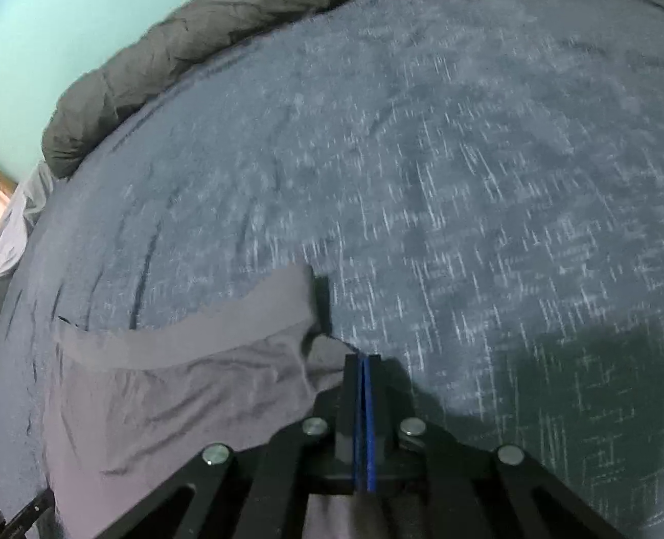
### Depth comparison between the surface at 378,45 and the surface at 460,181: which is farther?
surface at 378,45

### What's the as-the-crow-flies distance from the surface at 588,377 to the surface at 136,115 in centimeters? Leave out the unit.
86.3

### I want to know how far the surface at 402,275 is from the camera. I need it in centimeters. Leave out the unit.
13.7

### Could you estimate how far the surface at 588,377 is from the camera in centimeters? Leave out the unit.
8.2

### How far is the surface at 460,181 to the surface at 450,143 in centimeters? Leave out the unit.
3.3

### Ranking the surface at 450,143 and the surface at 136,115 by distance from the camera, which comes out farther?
surface at 136,115

